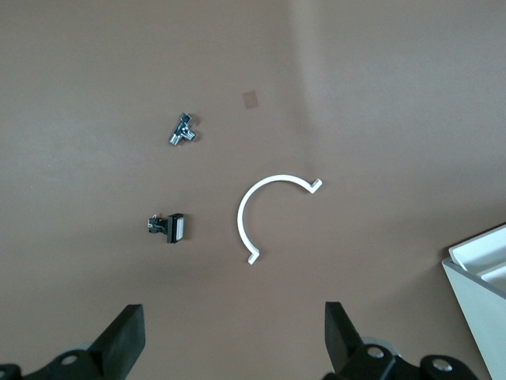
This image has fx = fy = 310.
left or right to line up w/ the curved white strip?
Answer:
right
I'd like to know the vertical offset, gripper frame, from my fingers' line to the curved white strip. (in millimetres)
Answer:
up by 56 mm
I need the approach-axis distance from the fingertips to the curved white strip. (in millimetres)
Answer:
398 mm
